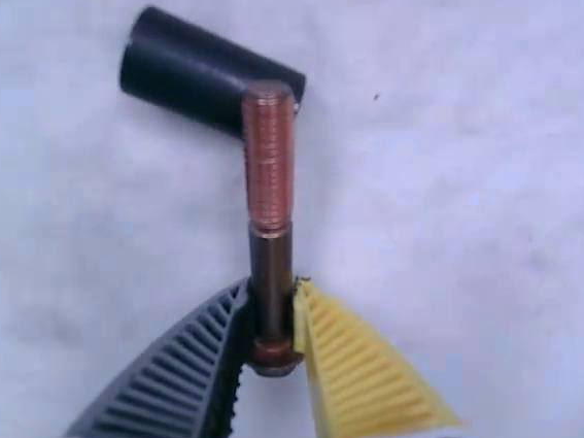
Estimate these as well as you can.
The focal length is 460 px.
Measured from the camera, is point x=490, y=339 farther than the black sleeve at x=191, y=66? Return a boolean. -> True
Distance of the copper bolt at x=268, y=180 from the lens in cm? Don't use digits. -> Ten centimetres
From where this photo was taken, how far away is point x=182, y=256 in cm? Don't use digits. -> Thirteen centimetres
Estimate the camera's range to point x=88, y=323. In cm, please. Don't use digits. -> Fourteen centimetres
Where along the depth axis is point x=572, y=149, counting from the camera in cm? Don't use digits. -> Twelve centimetres
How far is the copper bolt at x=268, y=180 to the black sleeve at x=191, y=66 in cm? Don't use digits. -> Three centimetres
